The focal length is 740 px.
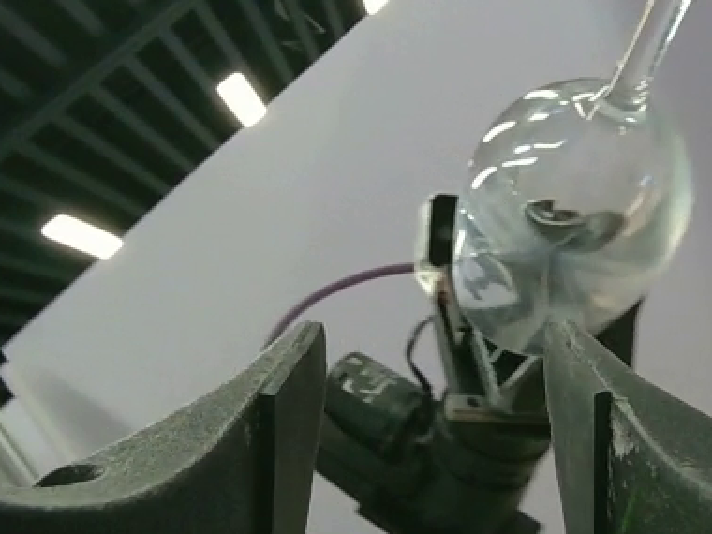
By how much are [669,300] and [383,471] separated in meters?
0.50

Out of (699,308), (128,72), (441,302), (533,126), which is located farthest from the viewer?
(128,72)

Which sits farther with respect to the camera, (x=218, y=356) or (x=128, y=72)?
(x=128, y=72)

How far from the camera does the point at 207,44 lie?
2.70 m

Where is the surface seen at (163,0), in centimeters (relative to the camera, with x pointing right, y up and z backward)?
(-58.4, 81.7, -231.9)

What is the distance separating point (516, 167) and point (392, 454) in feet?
0.69

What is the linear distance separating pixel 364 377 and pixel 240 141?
0.55 meters

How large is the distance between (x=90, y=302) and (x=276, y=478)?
881 mm

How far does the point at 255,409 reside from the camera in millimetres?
100

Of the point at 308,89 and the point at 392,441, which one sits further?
the point at 308,89

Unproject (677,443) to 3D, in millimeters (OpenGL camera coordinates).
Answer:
(37, -20, -81)

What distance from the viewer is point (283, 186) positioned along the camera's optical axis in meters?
0.88

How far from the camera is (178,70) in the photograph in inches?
107.10

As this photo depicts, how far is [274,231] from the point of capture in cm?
87.4

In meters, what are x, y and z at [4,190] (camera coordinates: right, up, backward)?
(-1.174, 0.259, -2.609)

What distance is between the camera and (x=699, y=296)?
75.3 centimetres

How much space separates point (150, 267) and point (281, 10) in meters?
2.13

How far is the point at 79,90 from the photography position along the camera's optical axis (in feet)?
7.76

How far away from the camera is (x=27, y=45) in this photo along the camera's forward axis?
7.024 feet

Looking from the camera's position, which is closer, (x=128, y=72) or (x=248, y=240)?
(x=248, y=240)

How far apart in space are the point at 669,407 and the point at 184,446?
0.06m

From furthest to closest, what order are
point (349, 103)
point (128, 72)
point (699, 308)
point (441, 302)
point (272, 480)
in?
point (128, 72) > point (349, 103) > point (699, 308) > point (441, 302) > point (272, 480)

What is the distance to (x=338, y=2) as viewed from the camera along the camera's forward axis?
2.95m
